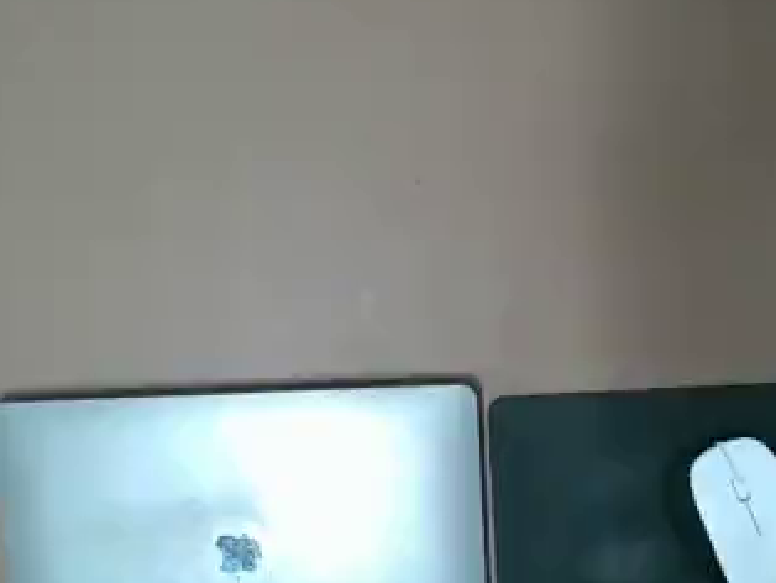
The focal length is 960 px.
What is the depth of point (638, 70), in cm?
56.0
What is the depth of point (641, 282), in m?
0.582
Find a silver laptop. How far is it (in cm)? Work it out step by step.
Pixel: (287, 534)
Opposite edges: (8, 560), (482, 541)
Span in the image = √((482 − 8)² + (560 − 541)²) = 474 px
True span ≈ 30.2 cm
Distance from the camera = focal length × true span ÷ span in the image = 960 × 30.2 ÷ 474 = 61.2 cm
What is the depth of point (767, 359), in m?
0.591
